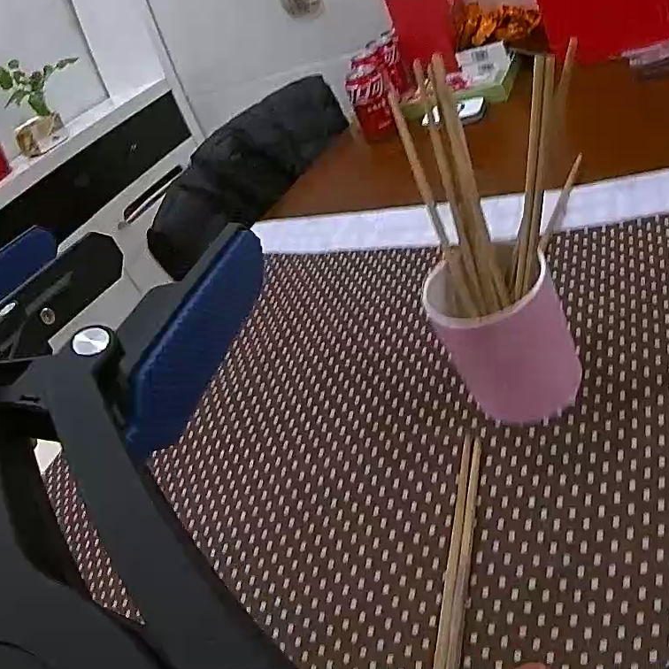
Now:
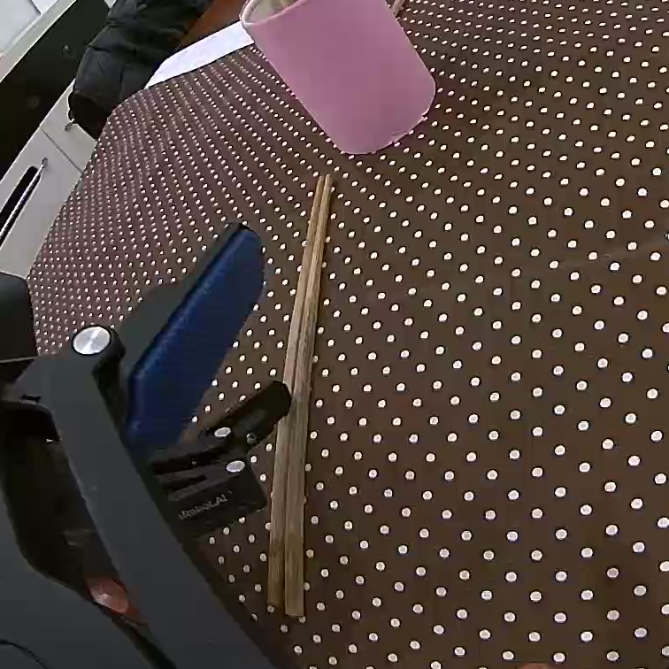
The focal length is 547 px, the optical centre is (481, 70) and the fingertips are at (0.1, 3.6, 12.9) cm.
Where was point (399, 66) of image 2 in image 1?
[564, 362]
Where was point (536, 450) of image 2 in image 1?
out of view
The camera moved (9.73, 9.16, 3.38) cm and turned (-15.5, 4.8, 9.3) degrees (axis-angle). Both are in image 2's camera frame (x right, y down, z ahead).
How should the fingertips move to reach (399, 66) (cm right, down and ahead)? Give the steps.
Match in image 1: (564, 362)
Lens distortion: too large to triangulate
Depth by eye ~ 32.8 cm
Right of the camera = (x - centre x) * depth / focal length = (399 - 481) * 32.8 / 547 = -4.9 cm
Down from the camera = (y - centre y) * depth / focal length = (66 - 70) * 32.8 / 547 = -0.2 cm
From the fingertips = (right, down, depth) - fingertips = (-4.9, -0.2, 32.8) - (0.1, 3.6, 12.9) = (-5.0, -3.8, 19.9) cm
If I closed now, would that point be between the fingertips? no
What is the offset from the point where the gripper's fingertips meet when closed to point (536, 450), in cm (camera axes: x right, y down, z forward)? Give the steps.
Match in image 1: out of view, so can't triangulate
Depth by eye ~ 16.1 cm
Right of the camera ~ 2.0 cm
Down from the camera ~ 13.7 cm
From the fingertips = (right, down, depth) - fingertips = (2.0, 13.7, 16.1) - (0.1, 3.6, 12.9) = (1.9, 10.1, 3.2) cm
If I closed now, would that point be between the fingertips? no
